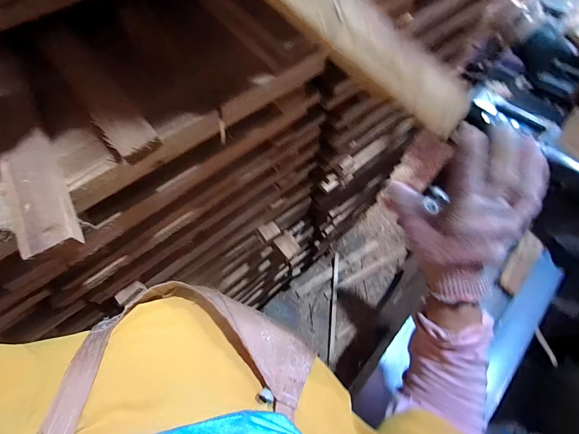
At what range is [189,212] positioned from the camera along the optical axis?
46.0 cm

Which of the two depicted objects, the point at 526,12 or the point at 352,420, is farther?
the point at 526,12

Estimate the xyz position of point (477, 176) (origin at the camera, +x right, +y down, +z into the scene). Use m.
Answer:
(0.174, -0.038, 0.266)

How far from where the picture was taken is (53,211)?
0.258 m

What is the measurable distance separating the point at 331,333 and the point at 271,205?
89.6 centimetres

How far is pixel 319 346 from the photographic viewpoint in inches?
51.16

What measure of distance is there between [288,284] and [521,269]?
3.152 ft

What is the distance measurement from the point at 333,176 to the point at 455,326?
48.4 cm

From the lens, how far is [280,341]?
0.326 metres

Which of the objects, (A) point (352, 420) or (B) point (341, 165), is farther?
(B) point (341, 165)

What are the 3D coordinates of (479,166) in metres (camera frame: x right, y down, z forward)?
(0.174, -0.046, 0.263)

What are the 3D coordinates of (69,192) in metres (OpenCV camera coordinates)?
(-0.219, -0.025, 0.287)

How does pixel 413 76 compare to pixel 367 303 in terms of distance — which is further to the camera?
pixel 367 303

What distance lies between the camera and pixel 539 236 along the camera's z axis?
2.208ft

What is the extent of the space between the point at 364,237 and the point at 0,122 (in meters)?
1.419

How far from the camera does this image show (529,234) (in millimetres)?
671

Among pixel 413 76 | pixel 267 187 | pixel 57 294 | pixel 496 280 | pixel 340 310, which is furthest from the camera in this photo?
pixel 340 310

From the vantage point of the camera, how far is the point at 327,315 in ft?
4.444

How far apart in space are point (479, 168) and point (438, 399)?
272 mm

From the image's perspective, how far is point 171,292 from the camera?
0.299 m

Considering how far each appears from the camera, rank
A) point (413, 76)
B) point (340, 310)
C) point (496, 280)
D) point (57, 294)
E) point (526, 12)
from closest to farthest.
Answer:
point (413, 76)
point (57, 294)
point (496, 280)
point (526, 12)
point (340, 310)

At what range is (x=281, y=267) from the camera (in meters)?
1.086

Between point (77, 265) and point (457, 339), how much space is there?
479mm
